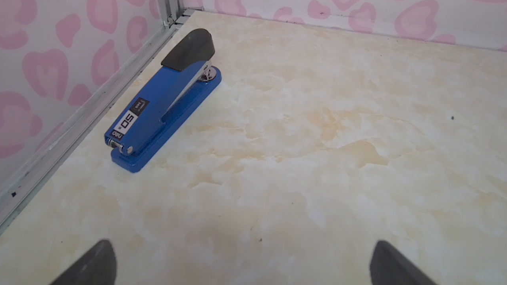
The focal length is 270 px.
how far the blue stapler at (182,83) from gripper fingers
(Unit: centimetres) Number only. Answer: 19.6
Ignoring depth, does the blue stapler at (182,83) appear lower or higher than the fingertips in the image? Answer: higher
